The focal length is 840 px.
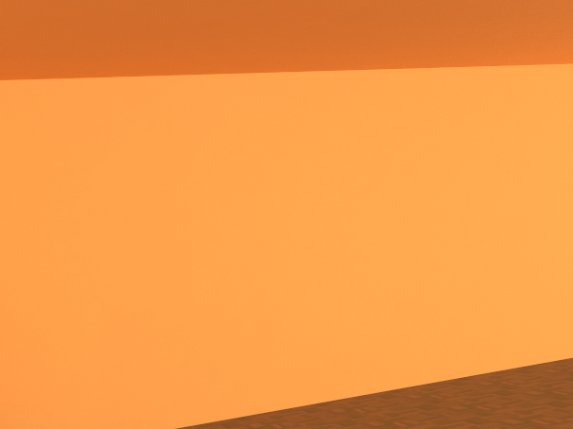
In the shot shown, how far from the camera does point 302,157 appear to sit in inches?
172

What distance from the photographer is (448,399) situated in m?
3.99

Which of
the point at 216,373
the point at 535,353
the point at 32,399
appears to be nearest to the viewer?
the point at 32,399

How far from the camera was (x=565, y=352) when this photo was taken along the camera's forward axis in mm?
4806

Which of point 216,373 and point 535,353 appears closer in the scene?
point 216,373

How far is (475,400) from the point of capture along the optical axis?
390 cm

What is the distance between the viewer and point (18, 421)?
3.79 m

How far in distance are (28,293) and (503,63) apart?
112 inches

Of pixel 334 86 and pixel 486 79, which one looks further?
pixel 486 79

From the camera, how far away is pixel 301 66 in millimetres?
4276

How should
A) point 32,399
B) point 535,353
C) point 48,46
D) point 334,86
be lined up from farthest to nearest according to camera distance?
1. point 535,353
2. point 334,86
3. point 32,399
4. point 48,46

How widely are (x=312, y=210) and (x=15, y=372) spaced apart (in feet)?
5.42

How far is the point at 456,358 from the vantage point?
4565 millimetres

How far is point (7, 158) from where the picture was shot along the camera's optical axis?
12.7 feet

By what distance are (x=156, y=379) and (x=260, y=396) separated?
0.54 m

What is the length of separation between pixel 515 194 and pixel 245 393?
75.8 inches

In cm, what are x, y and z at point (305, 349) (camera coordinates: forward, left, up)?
(428, -10, -69)

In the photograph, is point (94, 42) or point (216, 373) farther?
point (216, 373)

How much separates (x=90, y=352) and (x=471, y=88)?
251 cm

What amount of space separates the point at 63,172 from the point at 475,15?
1.99 metres

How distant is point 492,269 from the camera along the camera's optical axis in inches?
184

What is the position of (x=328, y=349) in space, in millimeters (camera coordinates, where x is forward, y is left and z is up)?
(4321, -219, -701)

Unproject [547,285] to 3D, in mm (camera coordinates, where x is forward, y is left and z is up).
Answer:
(4802, -1511, -412)
